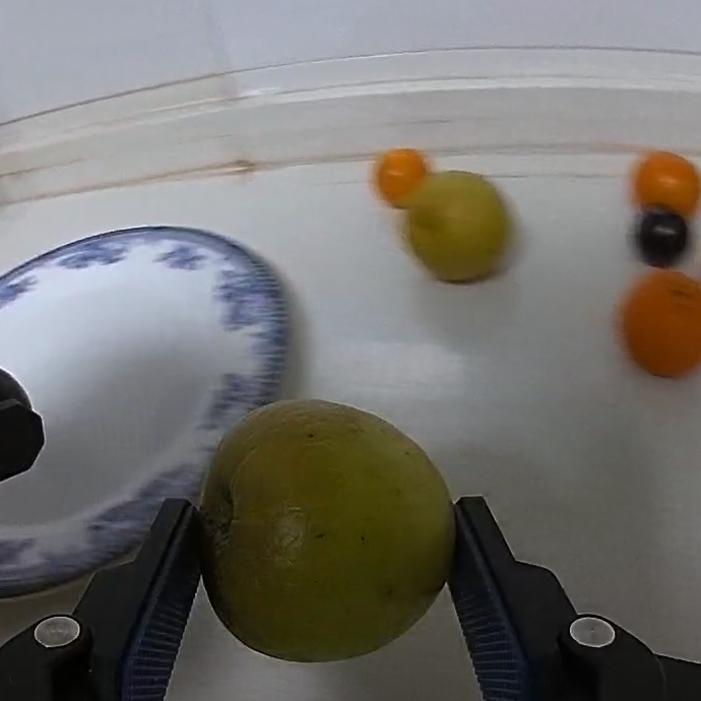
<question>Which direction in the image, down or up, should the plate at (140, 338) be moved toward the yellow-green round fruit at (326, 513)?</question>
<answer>down</answer>
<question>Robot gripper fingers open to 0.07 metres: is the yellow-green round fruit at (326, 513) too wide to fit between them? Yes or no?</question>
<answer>No.</answer>
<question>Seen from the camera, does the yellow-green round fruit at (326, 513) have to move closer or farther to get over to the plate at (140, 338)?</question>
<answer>farther</answer>
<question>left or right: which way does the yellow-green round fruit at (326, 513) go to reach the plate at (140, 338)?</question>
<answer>left</answer>
